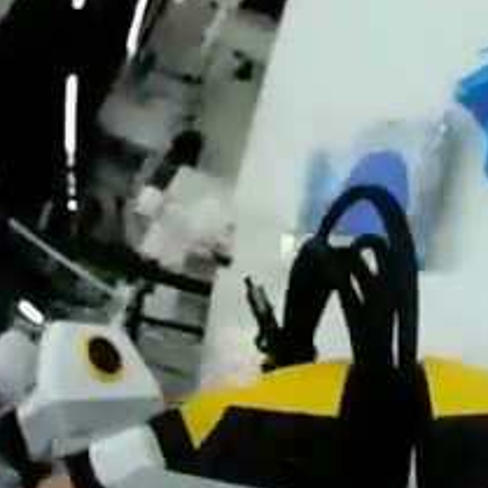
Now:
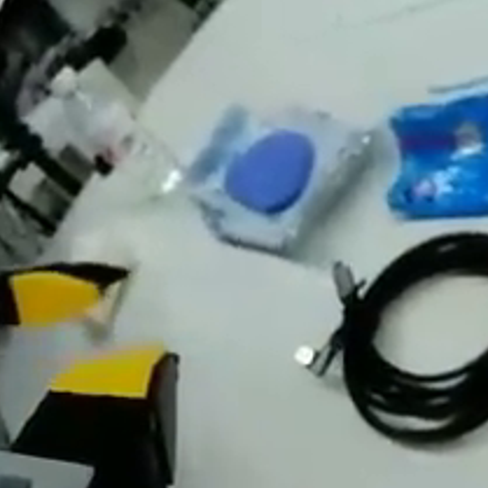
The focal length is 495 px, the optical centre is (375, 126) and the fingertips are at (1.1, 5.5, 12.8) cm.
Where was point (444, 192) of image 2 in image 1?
out of view
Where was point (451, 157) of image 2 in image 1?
out of view
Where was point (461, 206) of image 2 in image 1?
out of view
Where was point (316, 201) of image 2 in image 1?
[424, 206]
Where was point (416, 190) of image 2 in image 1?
out of view
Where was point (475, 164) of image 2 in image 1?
out of view
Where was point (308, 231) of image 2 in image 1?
[429, 236]
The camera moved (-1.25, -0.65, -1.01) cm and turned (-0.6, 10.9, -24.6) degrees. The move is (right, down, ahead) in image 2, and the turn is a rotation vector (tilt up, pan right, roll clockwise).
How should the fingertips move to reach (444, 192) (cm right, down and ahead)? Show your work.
In image 1: out of view, so can't triangulate
Depth by eye ≈ 28.4 cm
Right of the camera ≈ 4.1 cm
Down from the camera ≈ 3.9 cm
Offset = (right, down, depth) − fingertips = (4.1, 3.9, 28.4) − (1.1, 5.5, 12.8) = (3.0, -1.6, 15.6) cm
Between the fingers? no
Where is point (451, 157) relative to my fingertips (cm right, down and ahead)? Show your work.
In image 1: out of view, so can't triangulate
Depth by eye ≈ 29.5 cm
Right of the camera = (x − centre x) × depth / focal length = (451 − 375) × 29.5 / 495 = 4.5 cm
Down from the camera = (y − centre y) × depth / focal length = (157 − 126) × 29.5 / 495 = 1.8 cm
Offset = (right, down, depth) − fingertips = (4.5, 1.8, 29.5) − (1.1, 5.5, 12.8) = (3.4, -3.7, 16.7) cm
Between the fingers? no
